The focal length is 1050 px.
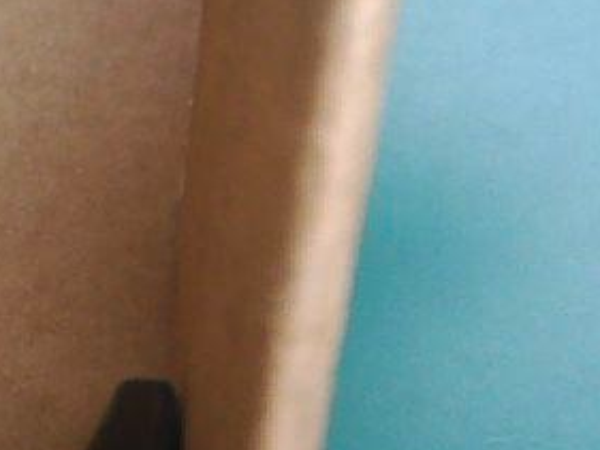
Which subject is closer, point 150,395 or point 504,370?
point 150,395

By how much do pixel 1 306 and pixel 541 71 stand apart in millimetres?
84

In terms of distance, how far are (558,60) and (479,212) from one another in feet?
0.080

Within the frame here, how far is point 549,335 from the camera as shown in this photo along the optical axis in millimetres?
166

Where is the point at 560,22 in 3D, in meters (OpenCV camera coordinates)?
(0.037, -0.029, 0.154)

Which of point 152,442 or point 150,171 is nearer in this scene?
point 152,442

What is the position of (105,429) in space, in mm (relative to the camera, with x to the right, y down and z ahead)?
(-19, 20, 104)

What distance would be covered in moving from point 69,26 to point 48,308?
3.9 centimetres

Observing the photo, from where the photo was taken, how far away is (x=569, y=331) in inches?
6.53

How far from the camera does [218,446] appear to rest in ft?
0.294

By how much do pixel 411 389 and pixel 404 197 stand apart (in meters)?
0.030

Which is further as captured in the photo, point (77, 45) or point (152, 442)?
point (77, 45)

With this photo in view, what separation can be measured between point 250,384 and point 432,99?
0.275 ft

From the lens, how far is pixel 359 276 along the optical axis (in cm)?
16.1

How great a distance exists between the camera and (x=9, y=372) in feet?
0.485

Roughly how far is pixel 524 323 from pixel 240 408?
90 mm

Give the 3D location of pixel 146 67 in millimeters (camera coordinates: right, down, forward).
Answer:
(-21, -21, 140)

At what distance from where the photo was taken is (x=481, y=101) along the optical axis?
0.511ft

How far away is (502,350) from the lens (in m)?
0.166

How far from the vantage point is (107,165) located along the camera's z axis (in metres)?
0.142

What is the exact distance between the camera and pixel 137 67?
14.0 cm
